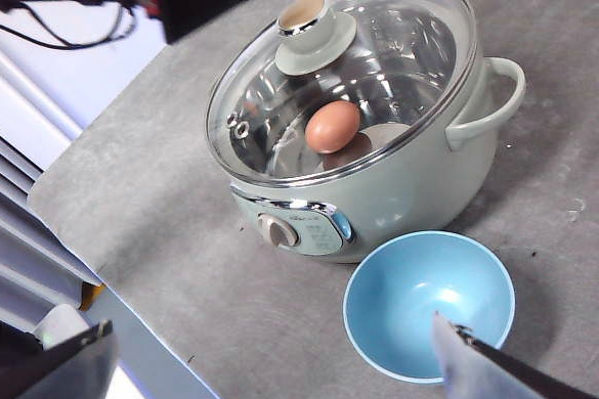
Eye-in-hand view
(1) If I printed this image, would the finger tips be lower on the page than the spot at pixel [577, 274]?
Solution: Yes
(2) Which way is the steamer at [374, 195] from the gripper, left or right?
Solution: right
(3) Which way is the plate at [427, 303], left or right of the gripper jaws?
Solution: right
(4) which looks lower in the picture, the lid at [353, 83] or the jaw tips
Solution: The jaw tips
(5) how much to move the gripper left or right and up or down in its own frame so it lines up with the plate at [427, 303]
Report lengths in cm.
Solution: right: 12.2 / down: 11.1
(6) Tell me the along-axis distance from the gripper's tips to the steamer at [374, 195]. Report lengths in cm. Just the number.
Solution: 21.8
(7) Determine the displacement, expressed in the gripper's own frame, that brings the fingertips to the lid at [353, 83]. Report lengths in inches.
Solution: right: 3.1 / up: 2.1 / forward: 15.4
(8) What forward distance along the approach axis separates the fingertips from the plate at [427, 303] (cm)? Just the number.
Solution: 22.2
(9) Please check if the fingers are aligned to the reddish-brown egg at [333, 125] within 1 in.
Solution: No
